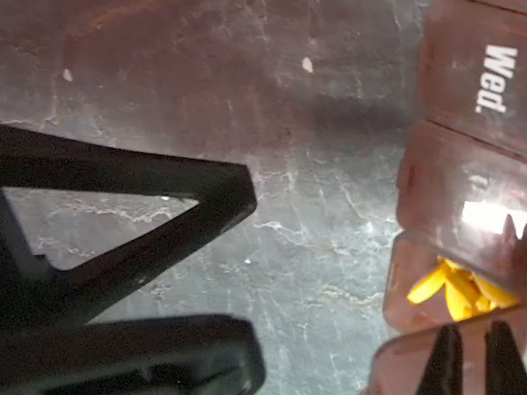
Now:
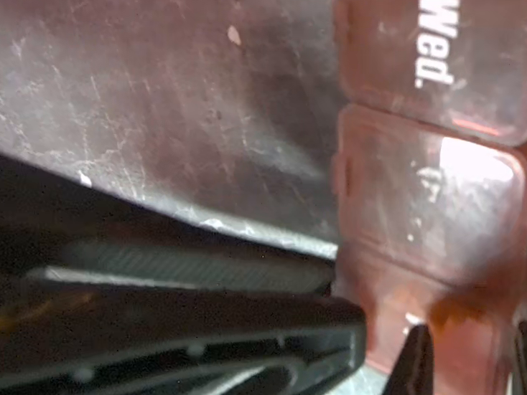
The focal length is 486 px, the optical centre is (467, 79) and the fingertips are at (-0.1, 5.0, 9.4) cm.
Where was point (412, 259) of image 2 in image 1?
[455, 250]
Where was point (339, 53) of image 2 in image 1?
[416, 81]
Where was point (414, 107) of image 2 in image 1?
[472, 127]
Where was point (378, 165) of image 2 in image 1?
[437, 171]
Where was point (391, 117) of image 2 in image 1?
[453, 133]
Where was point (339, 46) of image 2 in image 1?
[419, 75]
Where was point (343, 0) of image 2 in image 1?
[426, 41]
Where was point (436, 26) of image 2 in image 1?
[497, 68]
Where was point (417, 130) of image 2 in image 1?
[472, 145]
